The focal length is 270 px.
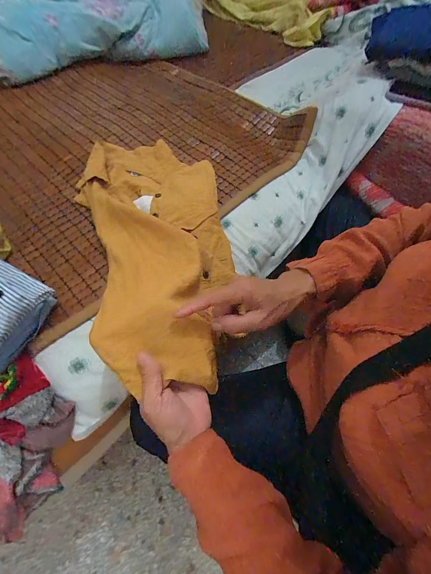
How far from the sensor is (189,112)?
2.378 ft

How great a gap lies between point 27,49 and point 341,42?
1026 millimetres

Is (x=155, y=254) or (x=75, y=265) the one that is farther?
(x=75, y=265)

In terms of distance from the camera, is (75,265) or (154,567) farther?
(154,567)

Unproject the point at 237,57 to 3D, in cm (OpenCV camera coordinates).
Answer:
(8.5, -88.3, 102.8)

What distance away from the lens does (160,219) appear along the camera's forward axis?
48.0 cm

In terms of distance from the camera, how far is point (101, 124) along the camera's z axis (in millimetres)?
686

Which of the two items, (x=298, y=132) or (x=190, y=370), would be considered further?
(x=298, y=132)

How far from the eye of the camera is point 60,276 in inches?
19.29

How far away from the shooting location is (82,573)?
614 mm

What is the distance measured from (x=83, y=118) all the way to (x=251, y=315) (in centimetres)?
73.2

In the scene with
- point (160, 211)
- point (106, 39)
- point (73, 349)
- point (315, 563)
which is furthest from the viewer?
point (106, 39)

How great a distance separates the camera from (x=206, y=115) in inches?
28.66

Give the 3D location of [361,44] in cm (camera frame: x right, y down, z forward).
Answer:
(46.9, -78.2, 86.3)

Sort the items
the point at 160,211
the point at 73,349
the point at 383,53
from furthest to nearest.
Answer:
the point at 383,53 > the point at 160,211 > the point at 73,349

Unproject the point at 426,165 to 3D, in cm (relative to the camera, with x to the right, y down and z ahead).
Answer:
(44.2, -25.5, 56.1)

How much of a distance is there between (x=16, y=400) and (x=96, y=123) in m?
0.651

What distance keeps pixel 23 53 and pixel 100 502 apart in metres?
1.239

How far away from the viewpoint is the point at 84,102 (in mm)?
751

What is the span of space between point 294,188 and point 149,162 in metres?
0.340

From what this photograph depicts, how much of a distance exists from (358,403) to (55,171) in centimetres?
72.8

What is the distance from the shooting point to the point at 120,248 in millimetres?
456

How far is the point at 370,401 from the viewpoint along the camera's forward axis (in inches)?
8.33
